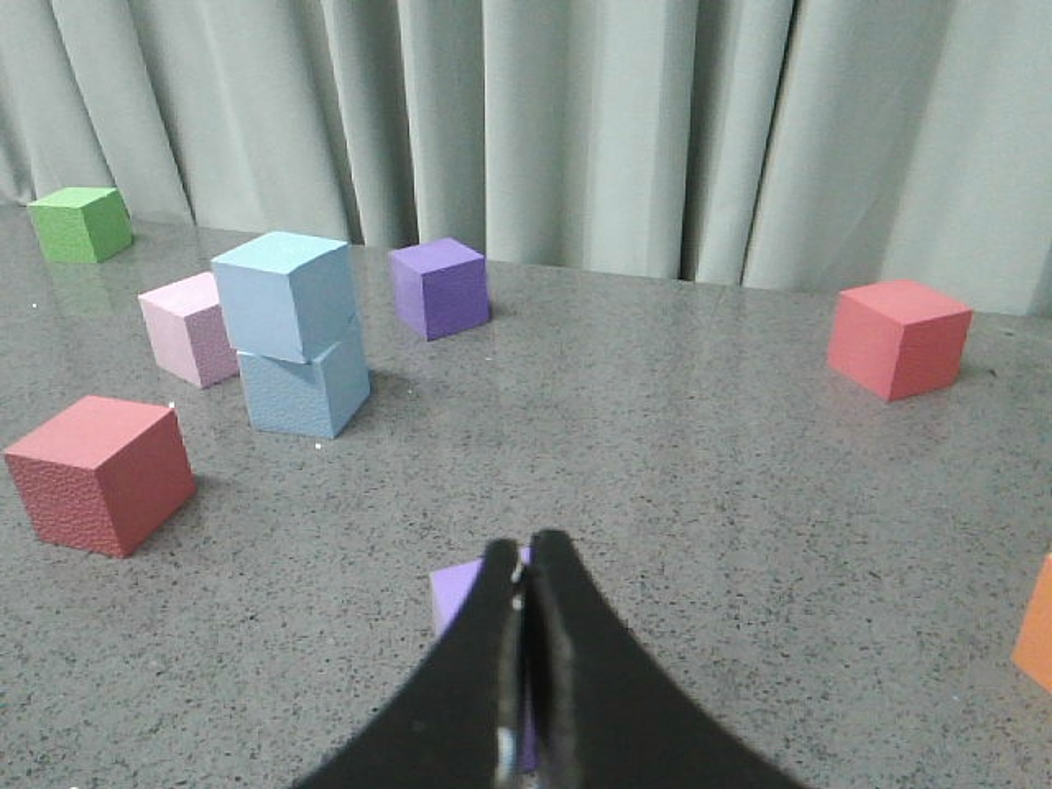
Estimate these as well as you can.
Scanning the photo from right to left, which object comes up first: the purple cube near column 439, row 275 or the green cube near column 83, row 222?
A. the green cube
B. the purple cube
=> B.
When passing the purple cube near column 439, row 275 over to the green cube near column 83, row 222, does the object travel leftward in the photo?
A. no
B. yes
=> B.
